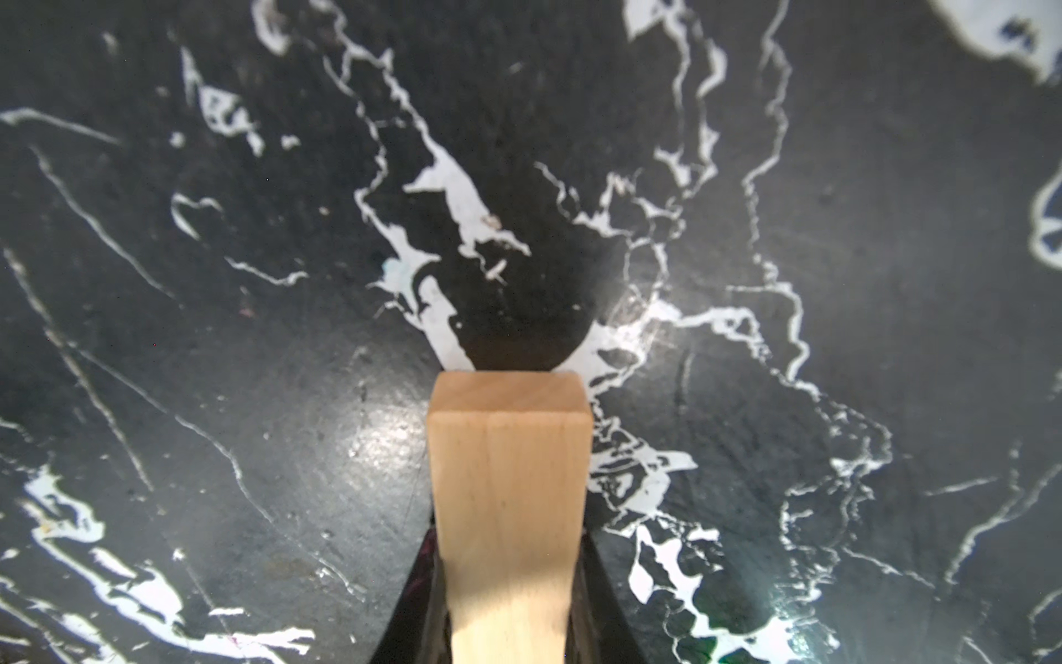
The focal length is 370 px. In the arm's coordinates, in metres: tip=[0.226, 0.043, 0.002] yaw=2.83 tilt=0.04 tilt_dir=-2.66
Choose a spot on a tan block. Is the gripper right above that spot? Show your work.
Tan block: pixel (510, 470)
Spot straight below the gripper: (517, 548)
Offset right in the image ≈ -0.003 m
Offset up in the image ≈ 0.038 m
Image right, in the arm's axes = (cos(yaw), sin(yaw)) = (cos(2.83), sin(2.83)) = (-0.952, 0.307)
Image up, in the arm's axes = (-sin(yaw), cos(yaw)) = (-0.307, -0.952)
Move = offset right · image right + offset up · image up = -0.003 · (-0.952, 0.307) + 0.038 · (-0.307, -0.952) = (-0.009, -0.037) m
New position = tip + move = (0.226, 0.043) + (-0.009, -0.037) = (0.217, 0.006) m
Distance to move = √((-0.009)² + (-0.037)²) = 0.038 m
Lined up (within 0.02 m)? 0.038 ≥ 0.02, so no
